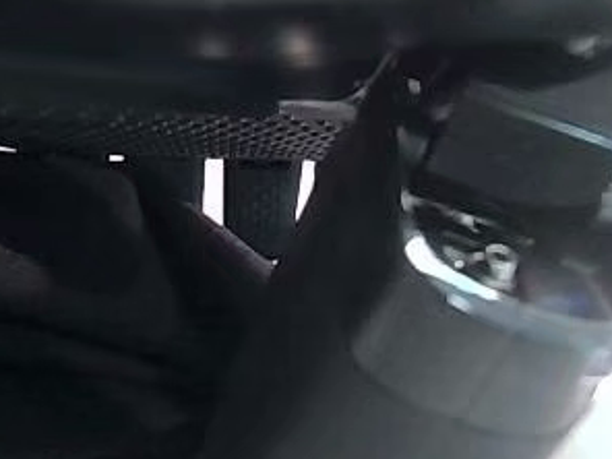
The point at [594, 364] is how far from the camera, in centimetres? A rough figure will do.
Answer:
Maybe 6 cm.
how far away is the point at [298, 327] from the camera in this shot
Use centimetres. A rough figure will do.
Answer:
The camera is 7 cm from the point at [298, 327].
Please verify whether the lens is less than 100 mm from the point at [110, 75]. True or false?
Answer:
true
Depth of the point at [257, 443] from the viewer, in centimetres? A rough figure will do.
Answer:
It's 7 cm away.
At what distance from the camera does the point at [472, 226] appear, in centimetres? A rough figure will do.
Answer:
About 6 cm from the camera.
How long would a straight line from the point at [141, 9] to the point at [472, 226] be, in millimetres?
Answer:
37 mm
